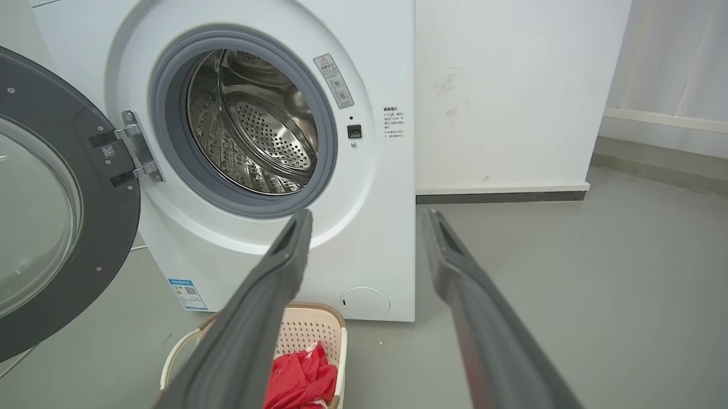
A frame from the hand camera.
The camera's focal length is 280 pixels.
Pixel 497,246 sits 35 inches from the camera.
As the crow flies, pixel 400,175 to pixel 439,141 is 25 inches.
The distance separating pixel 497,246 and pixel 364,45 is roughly 30 inches.
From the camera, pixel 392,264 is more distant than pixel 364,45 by 8 inches.
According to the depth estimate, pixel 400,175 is 19 inches from the camera.
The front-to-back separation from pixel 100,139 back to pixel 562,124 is 19 inches.
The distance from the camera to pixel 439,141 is 41 inches.
